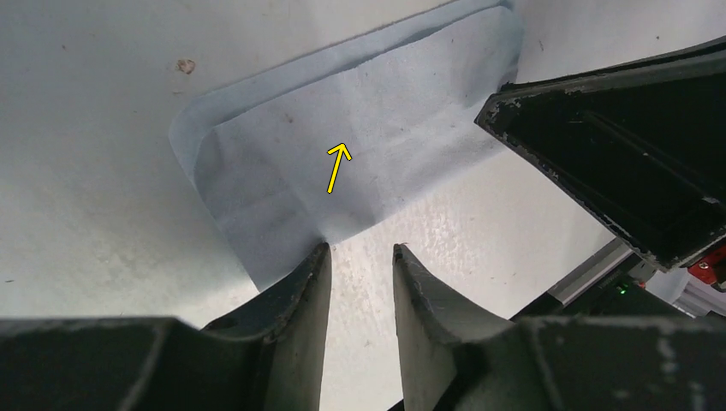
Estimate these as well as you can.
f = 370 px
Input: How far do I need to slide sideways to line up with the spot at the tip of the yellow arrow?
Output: 6 mm left.
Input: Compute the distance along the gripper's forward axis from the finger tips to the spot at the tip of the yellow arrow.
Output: 20 mm.
